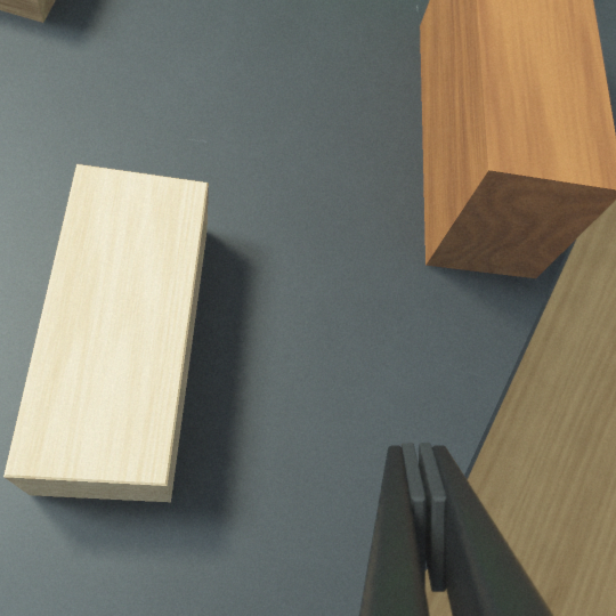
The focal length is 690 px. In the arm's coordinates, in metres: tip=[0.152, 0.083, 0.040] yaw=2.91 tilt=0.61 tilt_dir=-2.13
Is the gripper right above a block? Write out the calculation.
Block: pixel (113, 341)
Where the gripper would land if lowered straight down: (334, 530)
Offset right in the picture ≈ -0.065 m
Offset up in the picture ≈ 0.044 m
Picture right, in the arm's axes = (cos(yaw), sin(yaw)) = (cos(2.91), sin(2.91)) = (-0.973, 0.230)
Picture up, in the arm's axes = (-sin(yaw), cos(yaw)) = (-0.230, -0.973)
Move = offset right * picture right + offset up * picture up = -0.065 * (-0.973, 0.230) + 0.044 * (-0.230, -0.973) = (0.053, -0.058) m
Target = tip + move = (0.152, 0.083) + (0.053, -0.058) = (0.205, 0.025) m
Distance to move = sqrt(0.053^2 + (-0.058)^2) = 0.079 m
Lined up (within 0.02 m)? 0.079 >= 0.02, so no
